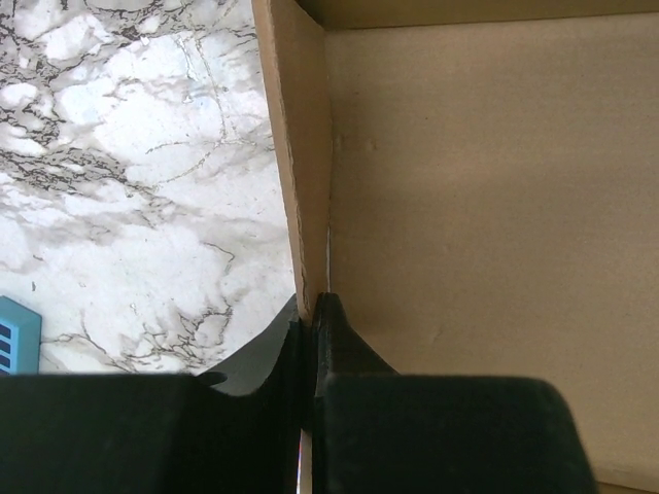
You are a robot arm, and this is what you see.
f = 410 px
From the end effector fingertips to the box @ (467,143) it is eight centimetres.
